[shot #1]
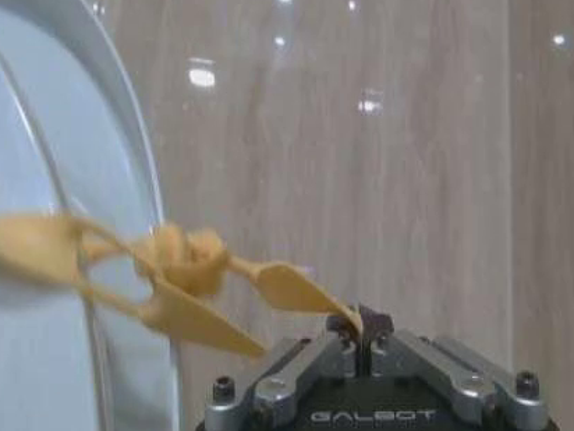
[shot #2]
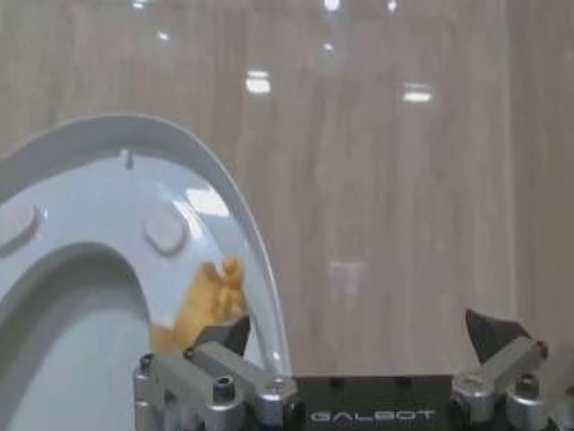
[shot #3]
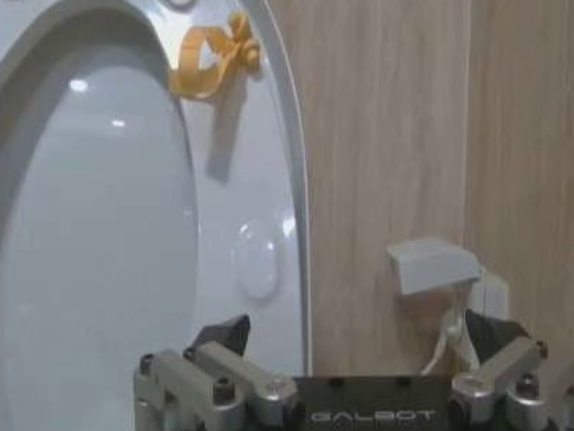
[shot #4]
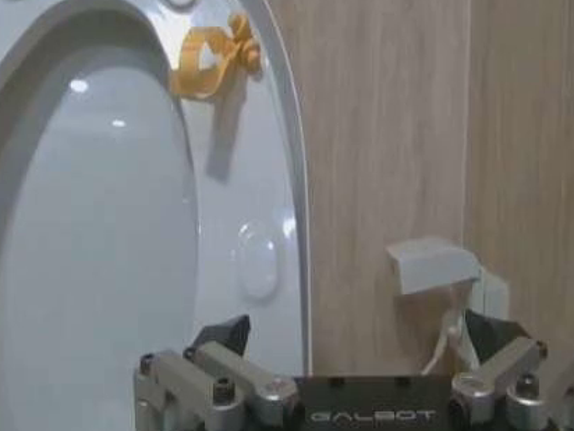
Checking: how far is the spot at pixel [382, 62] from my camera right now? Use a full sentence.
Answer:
The image puts the spot at pixel [382, 62] at a depth of 687 mm.
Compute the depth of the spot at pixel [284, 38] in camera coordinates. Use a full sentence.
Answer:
The spot at pixel [284, 38] appears at a camera distance of 689 mm.
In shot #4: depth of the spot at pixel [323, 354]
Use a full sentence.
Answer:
The camera is separated from the spot at pixel [323, 354] by 664 mm.
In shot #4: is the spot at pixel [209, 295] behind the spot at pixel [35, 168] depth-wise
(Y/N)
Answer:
N.
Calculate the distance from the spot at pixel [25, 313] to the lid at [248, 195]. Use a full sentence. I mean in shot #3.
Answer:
A string stretched from the spot at pixel [25, 313] to the lid at [248, 195] would measure 204 mm.
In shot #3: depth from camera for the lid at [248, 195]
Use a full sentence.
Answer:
The lid at [248, 195] lies at roughly 370 mm from the camera.
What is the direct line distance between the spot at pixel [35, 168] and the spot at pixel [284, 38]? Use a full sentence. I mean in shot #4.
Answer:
The distance from the spot at pixel [35, 168] to the spot at pixel [284, 38] is 384 mm.
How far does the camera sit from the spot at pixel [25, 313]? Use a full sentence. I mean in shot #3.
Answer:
The distance from the camera to the spot at pixel [25, 313] is 409 mm.
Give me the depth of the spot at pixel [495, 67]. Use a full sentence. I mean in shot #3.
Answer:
The camera sees the spot at pixel [495, 67] at a depth of 688 mm.
